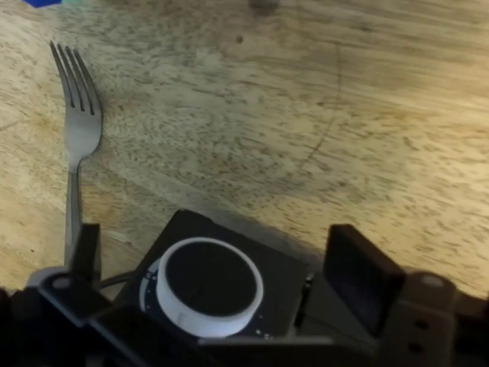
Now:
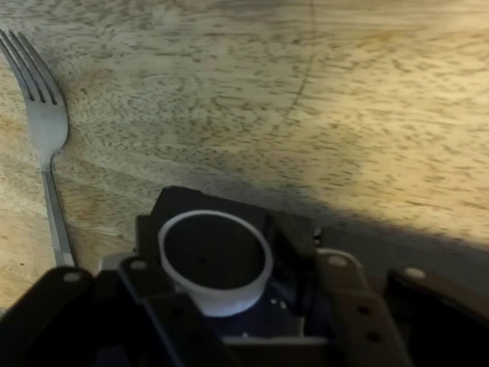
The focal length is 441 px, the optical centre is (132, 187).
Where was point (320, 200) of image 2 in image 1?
[318, 247]
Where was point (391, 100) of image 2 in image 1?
[397, 172]
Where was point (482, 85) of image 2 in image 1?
[479, 175]
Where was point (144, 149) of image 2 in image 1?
[166, 170]
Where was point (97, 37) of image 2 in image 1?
[142, 63]
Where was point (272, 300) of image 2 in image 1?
[257, 330]
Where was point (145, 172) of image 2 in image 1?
[162, 191]
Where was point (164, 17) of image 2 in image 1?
[206, 59]
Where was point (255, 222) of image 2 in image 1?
[255, 258]
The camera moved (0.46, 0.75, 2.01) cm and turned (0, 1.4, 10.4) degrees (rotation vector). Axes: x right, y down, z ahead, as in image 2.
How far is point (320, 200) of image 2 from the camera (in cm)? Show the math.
In image 1: (318, 247)
Lens distortion: small
Without the rotation = (318, 247) rotated by (0, -1.4, -10.4) degrees = (313, 213)
Disparity in y = 213 - 200 = 13 px
Pixels from centre = 213 - 187 = 26 px
Depth = (focal length · move down - pixels from centre · move ahead) / disparity = (441 · 0.75 - 26 · 2.01) / 13 = (330.75 - 52.26) / 13 = 278.49 / 13 = 21.4 cm
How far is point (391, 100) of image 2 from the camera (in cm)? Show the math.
In image 1: (397, 172)
Lens distortion: small
Without the rotation = (397, 172) rotated by (0, -1.4, -10.4) degrees = (376, 126)
Disparity in y = 126 - 100 = 26 px
Pixels from centre = 126 - 187 = -61 px
Depth = (focal length · move down - pixels from centre · move ahead) / disparity = (441 · 0.75 - (-61) · 2.01) / 26 = (330.75 - (-122.61)) / 26 = 453.36 / 26 = 17.4 cm
